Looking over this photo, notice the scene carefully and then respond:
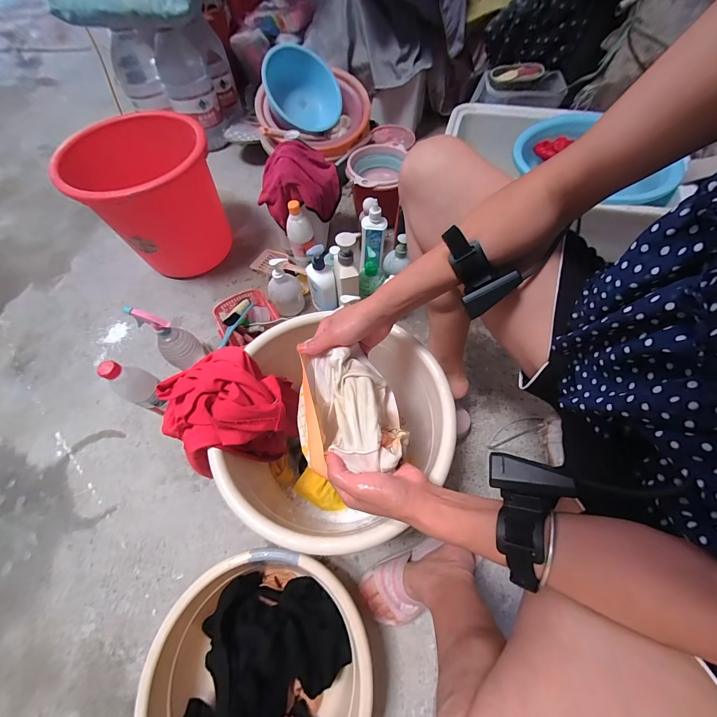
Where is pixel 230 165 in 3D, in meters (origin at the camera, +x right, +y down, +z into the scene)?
(-0.479, -0.724, 1.179)

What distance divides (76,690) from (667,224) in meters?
0.98

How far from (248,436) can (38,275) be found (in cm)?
108.7

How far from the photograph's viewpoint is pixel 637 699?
0.19 m

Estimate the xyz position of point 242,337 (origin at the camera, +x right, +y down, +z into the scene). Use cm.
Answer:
(-29.5, -5.4, 80.1)

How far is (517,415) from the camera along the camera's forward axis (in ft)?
2.37

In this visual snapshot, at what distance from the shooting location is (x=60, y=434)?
2.369 ft

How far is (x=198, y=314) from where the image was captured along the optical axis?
88.2 centimetres

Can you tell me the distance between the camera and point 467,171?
0.36 meters

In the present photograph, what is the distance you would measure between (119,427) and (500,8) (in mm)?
1681

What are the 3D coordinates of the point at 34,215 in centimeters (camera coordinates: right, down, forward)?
(-113.3, -50.1, 109.9)

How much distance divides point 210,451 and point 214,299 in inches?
24.22

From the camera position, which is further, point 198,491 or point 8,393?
point 8,393

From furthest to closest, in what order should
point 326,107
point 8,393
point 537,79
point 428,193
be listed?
point 326,107, point 537,79, point 8,393, point 428,193

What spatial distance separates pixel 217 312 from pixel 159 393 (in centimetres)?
41.0

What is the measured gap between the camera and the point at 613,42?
85.4cm

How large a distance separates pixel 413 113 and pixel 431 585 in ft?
4.44

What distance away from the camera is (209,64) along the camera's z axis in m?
1.12

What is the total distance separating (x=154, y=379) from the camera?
0.63m

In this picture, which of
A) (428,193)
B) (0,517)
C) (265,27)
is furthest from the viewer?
(265,27)

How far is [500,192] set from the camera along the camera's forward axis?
343mm

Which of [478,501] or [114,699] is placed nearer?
[478,501]

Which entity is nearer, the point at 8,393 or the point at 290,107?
the point at 8,393
